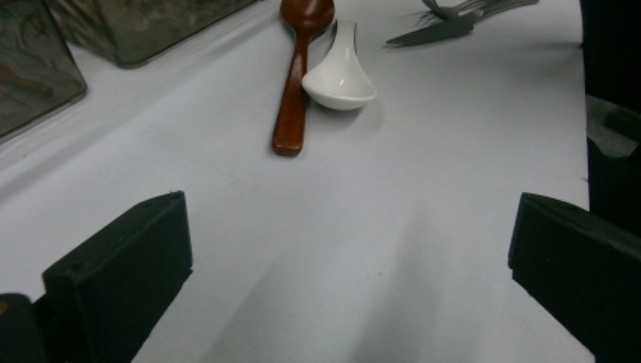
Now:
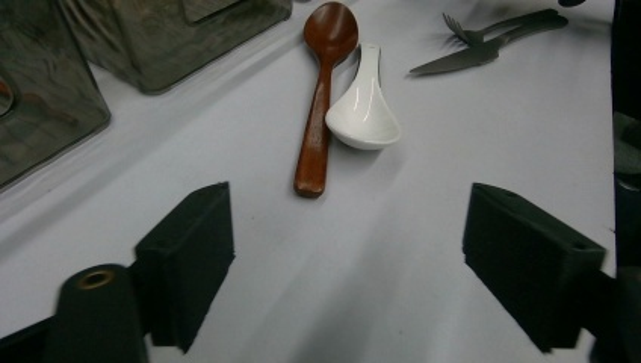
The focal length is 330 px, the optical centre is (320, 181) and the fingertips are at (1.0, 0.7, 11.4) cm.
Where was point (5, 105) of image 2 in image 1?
out of view
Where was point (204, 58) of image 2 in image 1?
[181, 34]
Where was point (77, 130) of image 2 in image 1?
[52, 100]
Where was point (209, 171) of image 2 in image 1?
[187, 135]
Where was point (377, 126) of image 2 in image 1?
[353, 87]
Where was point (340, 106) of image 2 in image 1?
[317, 72]
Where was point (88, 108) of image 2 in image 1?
[63, 79]
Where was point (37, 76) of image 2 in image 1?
[7, 47]
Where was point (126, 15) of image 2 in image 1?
out of view
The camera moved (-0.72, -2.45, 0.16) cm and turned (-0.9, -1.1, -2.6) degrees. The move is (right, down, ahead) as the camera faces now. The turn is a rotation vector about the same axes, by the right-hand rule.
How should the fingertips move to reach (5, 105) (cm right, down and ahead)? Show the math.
Same point in image 1: out of view, so can't triangulate
Depth by eye ≈ 13.2 cm
Right of the camera ≈ -12.8 cm
Down from the camera ≈ -3.1 cm
Offset = (right, down, depth) - fingertips = (-12.8, -3.1, 13.2) - (1.0, 0.7, 11.4) = (-13.8, -3.8, 1.8) cm
Between the fingers? no
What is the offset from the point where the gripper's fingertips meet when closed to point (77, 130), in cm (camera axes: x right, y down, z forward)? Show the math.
Same point in image 1: (52, 100)
Lens distortion: small
Corrected for the turn = (52, 100) rotated by (0.9, 1.1, 2.6) degrees = (65, 84)
Parallax in y = 84 - 130 = -46 px
Pixels from centre = 84 - 181 = -97 px
Depth = (focal length × move down - pixels from centre × move ahead) / parallax = (330 × (-2.45) - (-97) × 0.16) / (-46) = (-808.5 - (-15.52)) / (-46) = -792.98 / (-46) = 17.2 cm
Right of the camera ≈ -12.8 cm
Down from the camera ≈ -2.7 cm
Offset = (right, down, depth) - fingertips = (-12.8, -2.7, 17.2) - (1.0, 0.7, 11.4) = (-13.8, -3.4, 5.8) cm
Between the fingers? no
